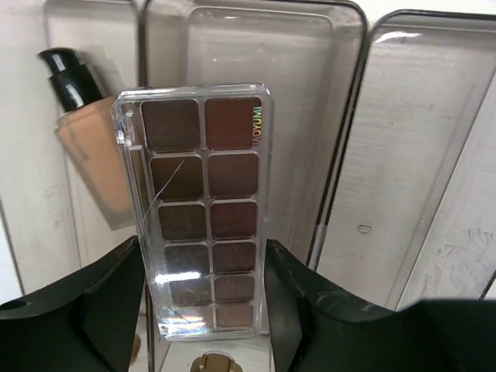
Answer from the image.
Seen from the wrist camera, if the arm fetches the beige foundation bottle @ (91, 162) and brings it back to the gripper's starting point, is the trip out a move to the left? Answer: yes
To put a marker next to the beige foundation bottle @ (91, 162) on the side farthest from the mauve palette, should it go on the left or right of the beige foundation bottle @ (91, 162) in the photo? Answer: left
